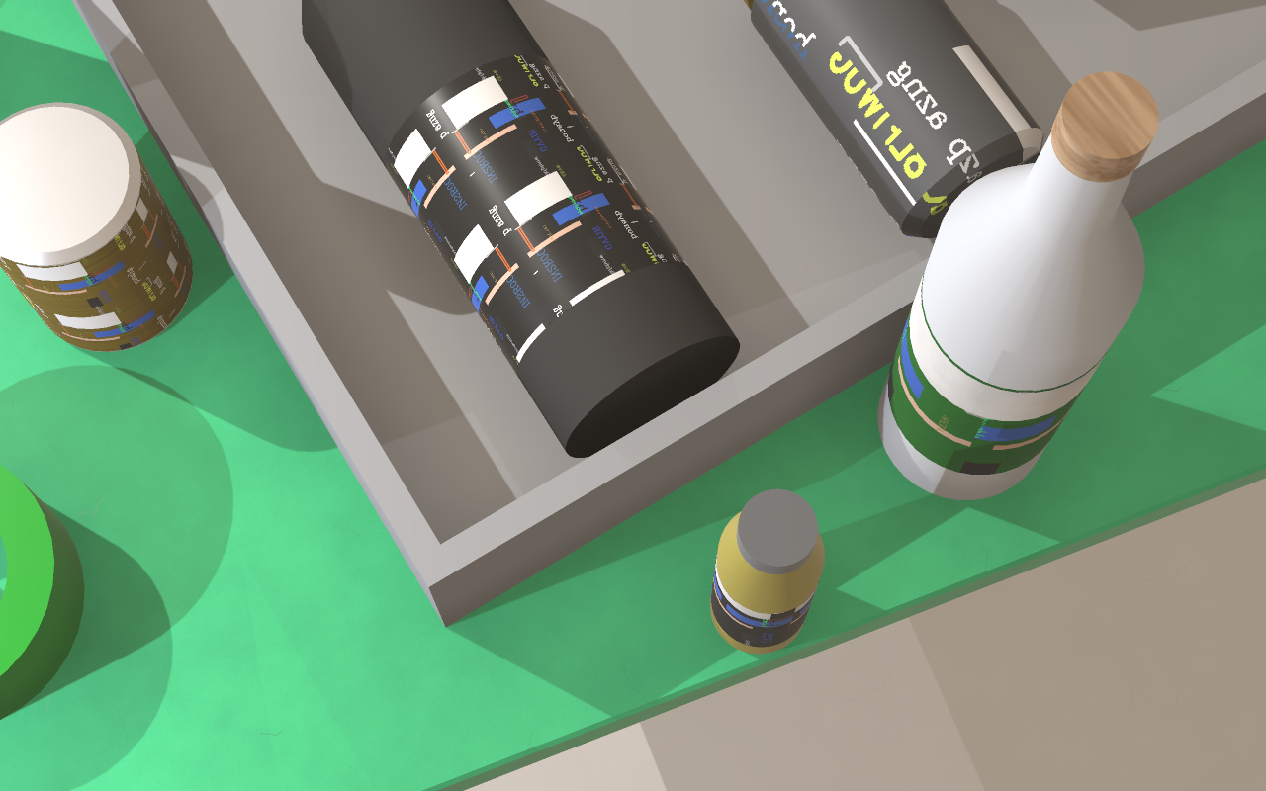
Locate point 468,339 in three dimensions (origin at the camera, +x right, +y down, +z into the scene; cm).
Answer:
(-7.5, -2.5, 91.4)

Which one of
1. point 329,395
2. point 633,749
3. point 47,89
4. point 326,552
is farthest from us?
point 633,749

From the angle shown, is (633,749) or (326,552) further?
(633,749)

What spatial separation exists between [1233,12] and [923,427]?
11.60 inches

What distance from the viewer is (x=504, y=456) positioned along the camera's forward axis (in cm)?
89.6

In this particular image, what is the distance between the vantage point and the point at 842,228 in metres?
0.931

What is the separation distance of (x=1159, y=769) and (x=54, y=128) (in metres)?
1.185

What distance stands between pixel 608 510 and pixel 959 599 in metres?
0.943

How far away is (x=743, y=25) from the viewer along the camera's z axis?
96.6 centimetres

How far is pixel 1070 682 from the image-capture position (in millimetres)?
1721

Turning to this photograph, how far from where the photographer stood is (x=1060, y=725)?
1.709 metres

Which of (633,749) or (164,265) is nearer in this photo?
(164,265)

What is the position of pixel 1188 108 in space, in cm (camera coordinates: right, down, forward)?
(24.1, -12.5, 87.1)

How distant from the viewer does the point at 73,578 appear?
863 millimetres

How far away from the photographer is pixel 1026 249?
0.683 metres

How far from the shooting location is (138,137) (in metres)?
0.951

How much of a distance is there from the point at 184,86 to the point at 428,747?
33.9 cm
